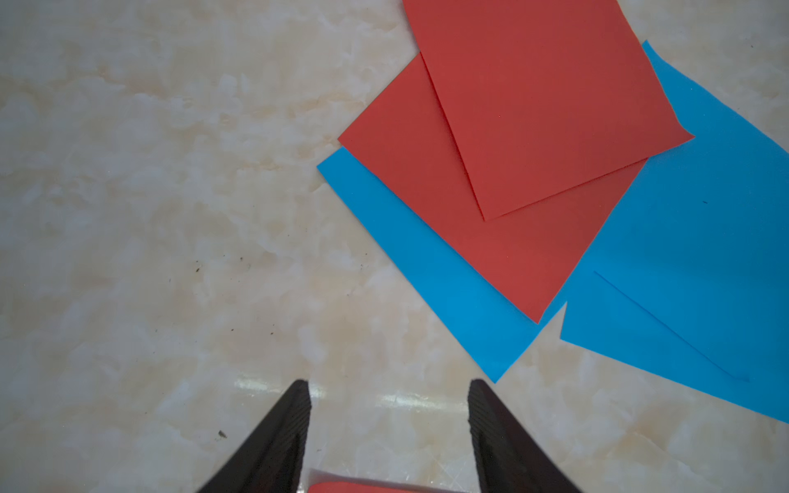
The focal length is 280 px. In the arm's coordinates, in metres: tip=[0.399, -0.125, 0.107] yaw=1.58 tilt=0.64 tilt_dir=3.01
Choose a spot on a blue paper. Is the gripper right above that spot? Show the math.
Blue paper: pixel (489, 325)
Going straight down, the gripper lands at: (378, 344)
Gap right in the picture ~ 0.079 m
Gap up in the picture ~ 0.010 m
Picture right, in the arm's axes = (cos(yaw), sin(yaw)) = (cos(1.58), sin(1.58)) = (-0.009, 1.000)
Picture up, in the arm's axes = (-sin(yaw), cos(yaw)) = (-1.000, -0.009)
Move = gap right * picture right + gap up * picture up = 0.079 * (-0.009, 1.000) + 0.010 * (-1.000, -0.009) = (-0.011, 0.079) m
Goal = tip + move = (0.399, -0.125) + (-0.011, 0.079) = (0.388, -0.046) m
Length of the move = sqrt((-0.011)**2 + 0.079**2) = 0.080 m
Lined up (within 0.02 m)? 0.080 >= 0.02, so no
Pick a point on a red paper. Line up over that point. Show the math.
Red paper: pixel (554, 103)
Going straight down, the gripper lands at: (378, 344)
Gap right in the picture ~ 0.145 m
Gap up in the picture ~ 0.175 m
Picture right, in the arm's axes = (cos(yaw), sin(yaw)) = (cos(1.58), sin(1.58)) = (-0.009, 1.000)
Picture up, in the arm's axes = (-sin(yaw), cos(yaw)) = (-1.000, -0.009)
Move = gap right * picture right + gap up * picture up = 0.145 * (-0.009, 1.000) + 0.175 * (-1.000, -0.009) = (-0.176, 0.143) m
Goal = tip + move = (0.399, -0.125) + (-0.176, 0.143) = (0.223, 0.018) m
Length of the move = sqrt((-0.176)**2 + 0.143**2) = 0.227 m
Lined up already (within 0.02 m)? 0.227 >= 0.02, so no
